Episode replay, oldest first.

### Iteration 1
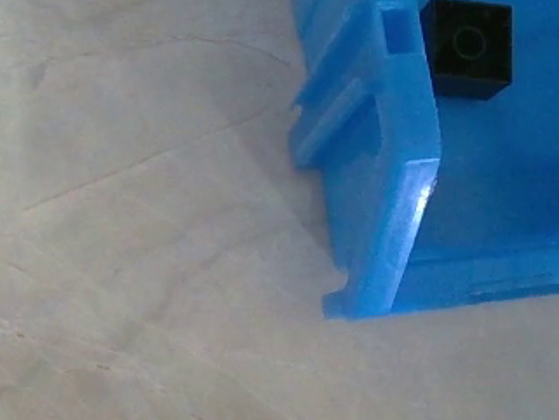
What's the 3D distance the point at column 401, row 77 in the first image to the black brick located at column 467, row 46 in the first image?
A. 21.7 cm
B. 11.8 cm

B. 11.8 cm


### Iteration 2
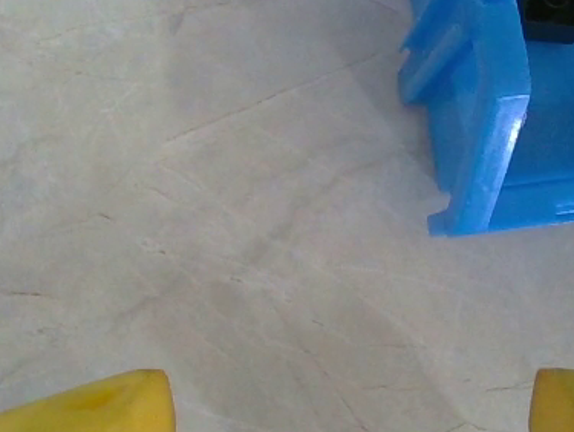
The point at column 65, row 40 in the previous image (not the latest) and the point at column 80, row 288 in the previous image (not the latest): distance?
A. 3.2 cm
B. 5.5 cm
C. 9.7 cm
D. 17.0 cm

C. 9.7 cm

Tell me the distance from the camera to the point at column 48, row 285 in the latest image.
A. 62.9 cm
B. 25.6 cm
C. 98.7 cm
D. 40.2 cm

B. 25.6 cm

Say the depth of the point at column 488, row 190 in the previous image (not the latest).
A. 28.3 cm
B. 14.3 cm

A. 28.3 cm

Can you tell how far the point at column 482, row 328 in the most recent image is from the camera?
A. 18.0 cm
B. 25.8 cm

B. 25.8 cm

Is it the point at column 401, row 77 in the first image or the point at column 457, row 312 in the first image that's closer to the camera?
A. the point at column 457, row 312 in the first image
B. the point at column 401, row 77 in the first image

B. the point at column 401, row 77 in the first image

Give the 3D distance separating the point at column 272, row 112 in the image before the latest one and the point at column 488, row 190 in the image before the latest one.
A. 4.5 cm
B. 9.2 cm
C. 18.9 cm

B. 9.2 cm

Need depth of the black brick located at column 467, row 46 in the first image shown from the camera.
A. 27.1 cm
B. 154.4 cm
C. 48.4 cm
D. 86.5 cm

A. 27.1 cm

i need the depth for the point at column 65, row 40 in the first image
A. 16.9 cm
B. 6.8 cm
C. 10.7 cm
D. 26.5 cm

D. 26.5 cm

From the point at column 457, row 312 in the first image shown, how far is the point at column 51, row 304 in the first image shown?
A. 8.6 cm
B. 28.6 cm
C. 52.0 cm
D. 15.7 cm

D. 15.7 cm

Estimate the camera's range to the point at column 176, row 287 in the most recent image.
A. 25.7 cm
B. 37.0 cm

A. 25.7 cm

